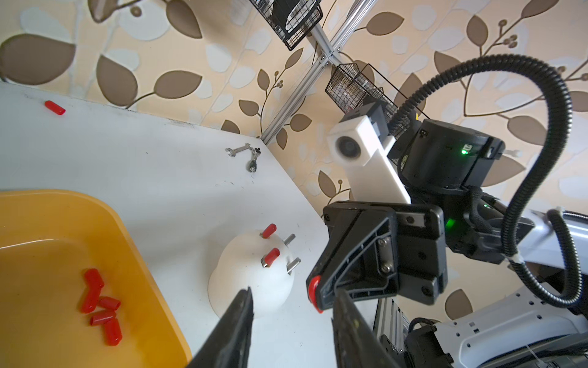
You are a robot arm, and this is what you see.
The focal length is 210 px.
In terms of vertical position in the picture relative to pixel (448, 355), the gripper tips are further up.
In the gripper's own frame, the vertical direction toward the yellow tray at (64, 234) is down.
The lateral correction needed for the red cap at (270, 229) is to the left.
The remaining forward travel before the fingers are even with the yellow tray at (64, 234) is 12.2 centimetres.
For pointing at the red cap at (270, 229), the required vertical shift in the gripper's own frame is down.
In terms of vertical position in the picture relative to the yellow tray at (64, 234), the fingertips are further down.
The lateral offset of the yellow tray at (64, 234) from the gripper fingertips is 26.2 centimetres to the left.
